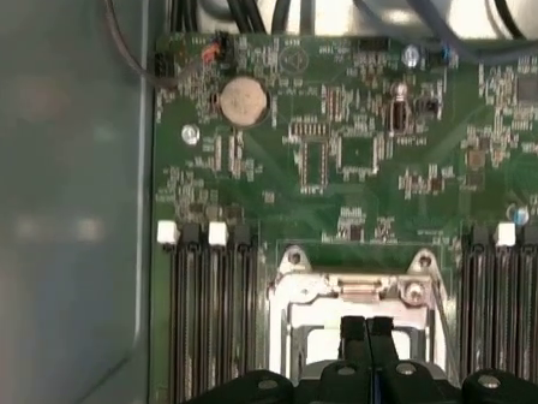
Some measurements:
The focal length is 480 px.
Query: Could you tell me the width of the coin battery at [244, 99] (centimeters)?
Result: Maybe 2.1cm.
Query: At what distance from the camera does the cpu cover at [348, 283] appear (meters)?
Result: About 0.199m from the camera.
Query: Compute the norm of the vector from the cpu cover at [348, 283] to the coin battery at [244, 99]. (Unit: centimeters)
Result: I'd say 8.8cm.
